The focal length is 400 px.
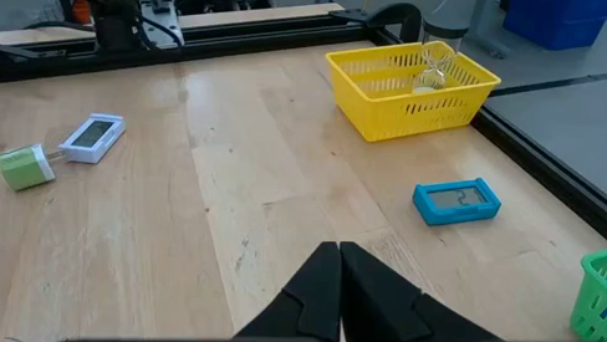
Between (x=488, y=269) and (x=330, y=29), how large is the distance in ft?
1.437

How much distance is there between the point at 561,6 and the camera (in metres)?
2.508

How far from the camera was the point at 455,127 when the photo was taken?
0.443 m

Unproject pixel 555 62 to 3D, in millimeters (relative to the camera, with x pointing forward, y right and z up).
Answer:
(2521, 1556, 667)

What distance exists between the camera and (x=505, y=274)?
29.3 centimetres

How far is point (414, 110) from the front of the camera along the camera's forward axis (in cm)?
39.9

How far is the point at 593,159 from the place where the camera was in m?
1.753

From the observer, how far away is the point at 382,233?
0.322 metres

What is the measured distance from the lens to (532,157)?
14.97 inches

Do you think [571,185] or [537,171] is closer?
[571,185]

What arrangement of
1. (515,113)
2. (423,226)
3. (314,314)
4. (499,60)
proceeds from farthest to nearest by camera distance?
(499,60), (515,113), (423,226), (314,314)

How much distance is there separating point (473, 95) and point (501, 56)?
2470 mm

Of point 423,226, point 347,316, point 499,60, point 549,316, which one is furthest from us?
point 499,60

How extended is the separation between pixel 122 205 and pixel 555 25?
2977 millimetres

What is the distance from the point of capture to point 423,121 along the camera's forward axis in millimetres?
415

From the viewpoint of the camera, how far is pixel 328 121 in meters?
0.448

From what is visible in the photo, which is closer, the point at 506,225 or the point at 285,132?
the point at 506,225

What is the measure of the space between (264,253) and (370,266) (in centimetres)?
22.3

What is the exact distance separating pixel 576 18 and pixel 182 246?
304.1cm

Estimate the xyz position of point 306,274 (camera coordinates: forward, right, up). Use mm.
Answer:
(83, 1, -21)

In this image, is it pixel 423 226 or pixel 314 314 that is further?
pixel 423 226

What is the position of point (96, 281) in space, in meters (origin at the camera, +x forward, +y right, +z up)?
(0.278, -0.146, -0.078)

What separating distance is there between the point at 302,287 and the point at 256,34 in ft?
1.887
